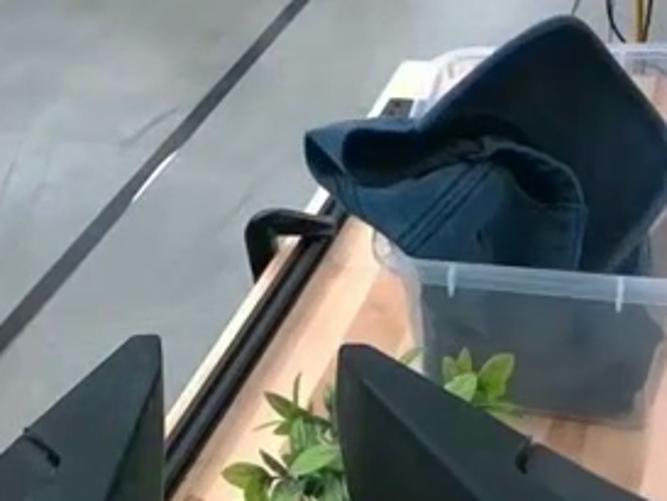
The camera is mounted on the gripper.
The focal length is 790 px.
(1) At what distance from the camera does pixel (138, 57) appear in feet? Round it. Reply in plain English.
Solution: Estimated at 9 feet.
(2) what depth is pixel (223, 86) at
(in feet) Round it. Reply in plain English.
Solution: 9 feet or so.
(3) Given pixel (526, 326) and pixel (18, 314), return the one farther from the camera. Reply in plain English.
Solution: That's pixel (18, 314).
